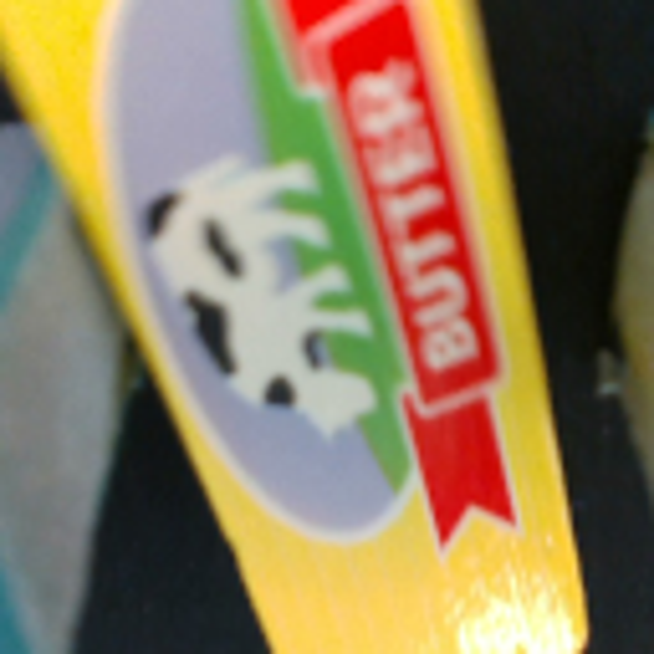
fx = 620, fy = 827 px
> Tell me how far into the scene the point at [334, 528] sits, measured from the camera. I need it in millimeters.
75 millimeters or so.
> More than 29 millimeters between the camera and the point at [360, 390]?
yes
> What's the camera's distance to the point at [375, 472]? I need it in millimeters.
About 73 millimeters.
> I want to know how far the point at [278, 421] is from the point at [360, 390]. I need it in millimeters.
My estimate is 9 millimeters.
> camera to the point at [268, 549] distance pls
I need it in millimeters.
It's about 76 millimeters away.
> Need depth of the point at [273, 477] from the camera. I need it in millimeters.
Roughly 72 millimeters from the viewpoint.
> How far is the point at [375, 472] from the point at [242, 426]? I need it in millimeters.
I get 16 millimeters.
